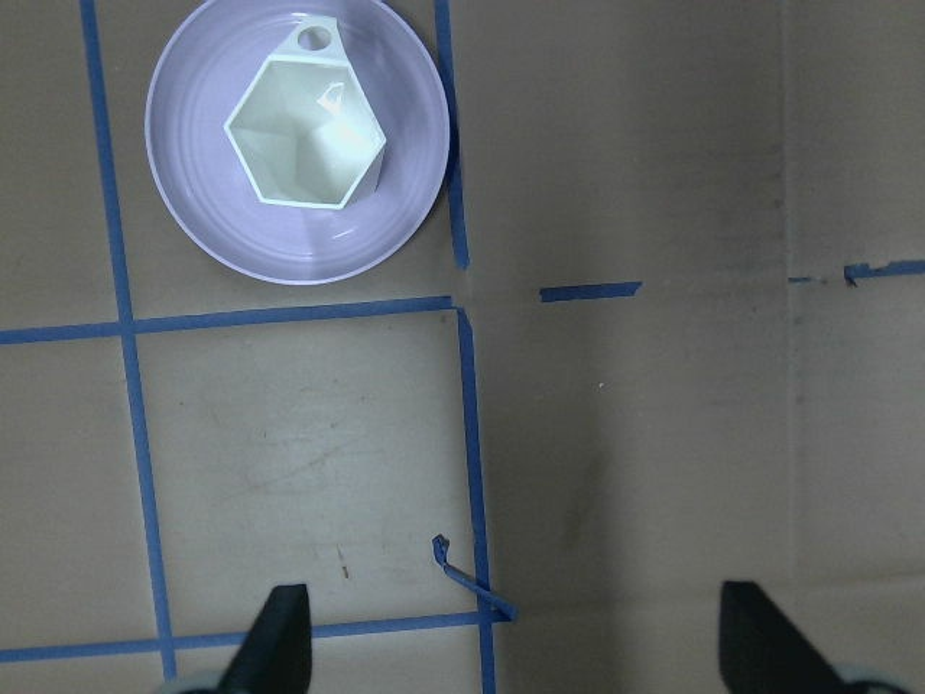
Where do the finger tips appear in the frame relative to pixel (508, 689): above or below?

above

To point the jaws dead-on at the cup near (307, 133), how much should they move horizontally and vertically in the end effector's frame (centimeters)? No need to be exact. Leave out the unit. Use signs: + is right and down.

[-12, -17]

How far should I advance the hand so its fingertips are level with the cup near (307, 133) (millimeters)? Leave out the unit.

317

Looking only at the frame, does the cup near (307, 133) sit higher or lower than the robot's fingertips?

higher

